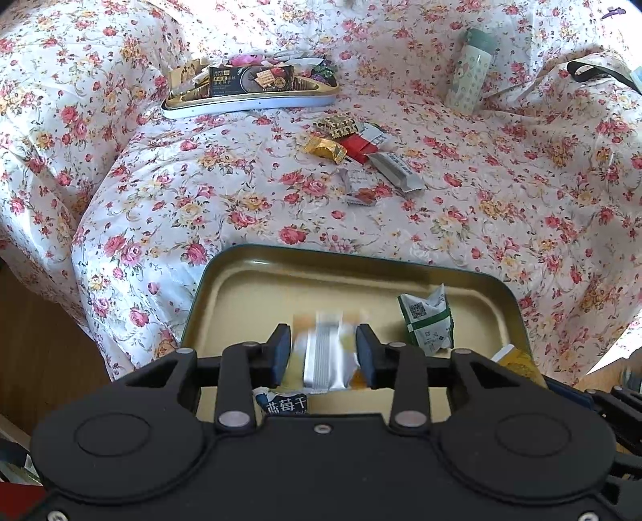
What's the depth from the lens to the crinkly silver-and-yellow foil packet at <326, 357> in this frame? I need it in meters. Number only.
0.135
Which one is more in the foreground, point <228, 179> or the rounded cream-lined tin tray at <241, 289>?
rounded cream-lined tin tray at <241, 289>
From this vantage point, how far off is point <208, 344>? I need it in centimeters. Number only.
24.0
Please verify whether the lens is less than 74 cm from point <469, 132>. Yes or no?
yes
